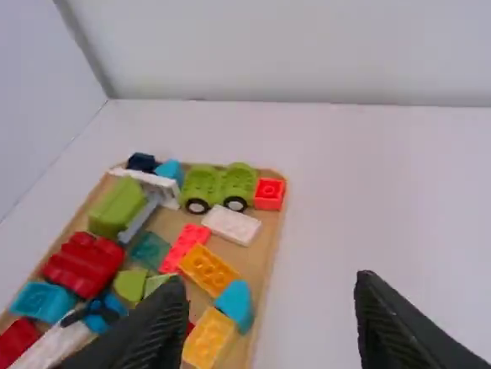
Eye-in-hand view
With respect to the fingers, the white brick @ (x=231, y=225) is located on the left.
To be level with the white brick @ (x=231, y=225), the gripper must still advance 24.2 centimeters.
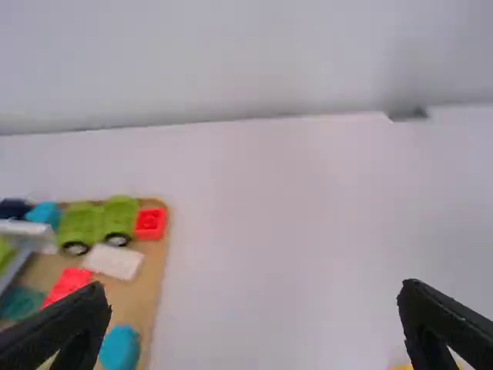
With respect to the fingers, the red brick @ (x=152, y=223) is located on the left.
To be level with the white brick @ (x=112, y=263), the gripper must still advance 19.7 centimeters.
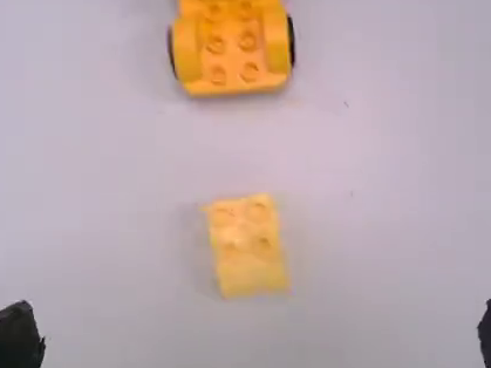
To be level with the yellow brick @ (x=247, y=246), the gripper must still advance 10.2 centimeters.
